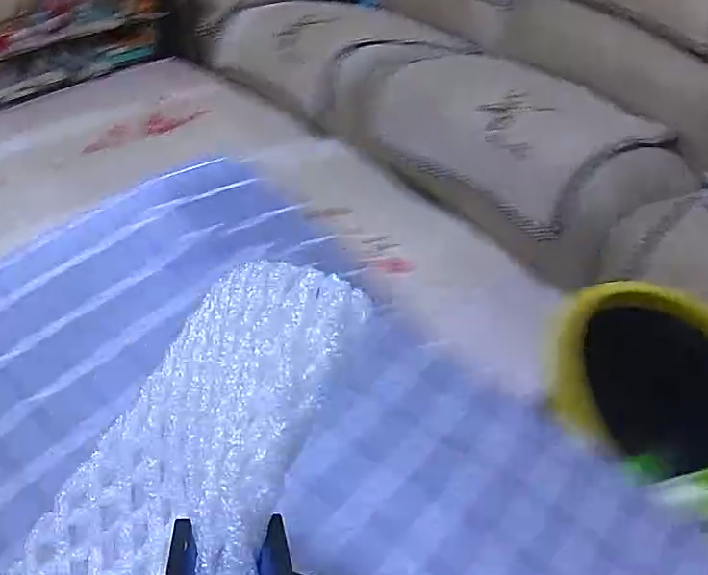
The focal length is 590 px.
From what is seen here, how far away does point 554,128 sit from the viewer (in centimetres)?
115.2

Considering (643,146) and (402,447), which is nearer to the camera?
(402,447)

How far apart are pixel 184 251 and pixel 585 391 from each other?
0.249m

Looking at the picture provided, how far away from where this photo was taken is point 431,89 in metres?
1.328

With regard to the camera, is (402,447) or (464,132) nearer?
(402,447)

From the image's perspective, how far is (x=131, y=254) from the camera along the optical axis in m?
0.294

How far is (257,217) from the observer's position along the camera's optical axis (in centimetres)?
34.3

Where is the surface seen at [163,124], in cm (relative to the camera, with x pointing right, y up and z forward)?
(-55.3, 51.3, 170.1)

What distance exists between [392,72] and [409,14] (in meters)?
0.668

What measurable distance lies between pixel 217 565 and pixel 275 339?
56 mm

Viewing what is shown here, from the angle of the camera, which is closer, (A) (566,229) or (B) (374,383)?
(B) (374,383)

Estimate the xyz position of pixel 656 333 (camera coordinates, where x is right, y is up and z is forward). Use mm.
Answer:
(254, -26, 448)

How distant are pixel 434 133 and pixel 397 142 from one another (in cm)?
11.6

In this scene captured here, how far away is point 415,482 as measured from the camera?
0.226 m

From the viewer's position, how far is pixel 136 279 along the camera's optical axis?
0.933 feet

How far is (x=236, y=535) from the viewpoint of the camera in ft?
0.352

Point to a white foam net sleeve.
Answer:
[224, 418]

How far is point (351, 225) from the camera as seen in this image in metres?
1.313
